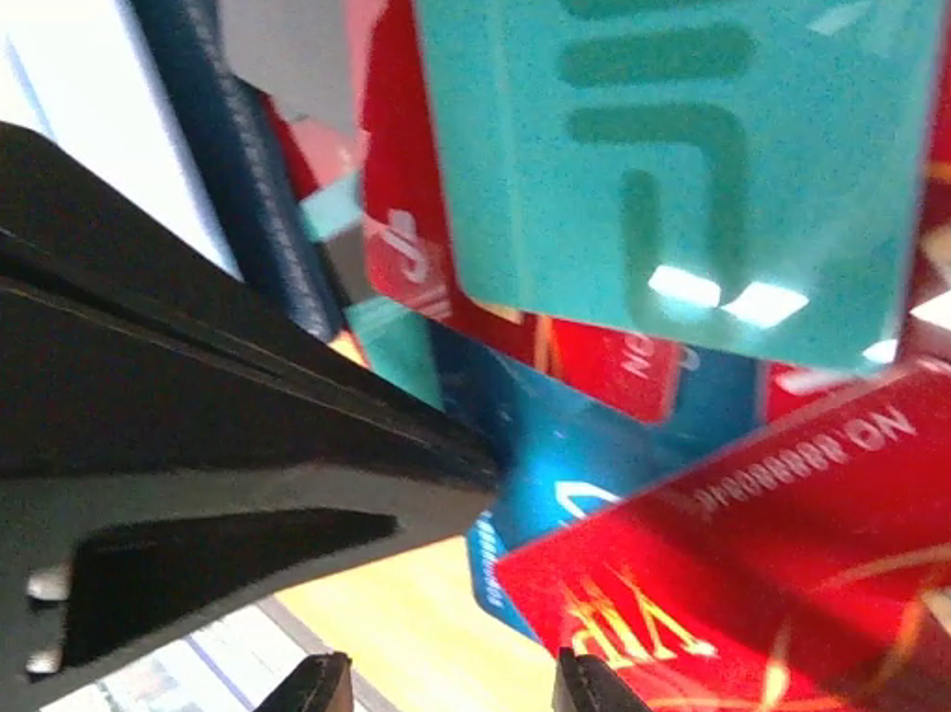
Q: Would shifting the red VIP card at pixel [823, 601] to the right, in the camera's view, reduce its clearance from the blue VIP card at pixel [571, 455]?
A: No.
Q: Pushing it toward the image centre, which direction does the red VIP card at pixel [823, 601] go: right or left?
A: Left.
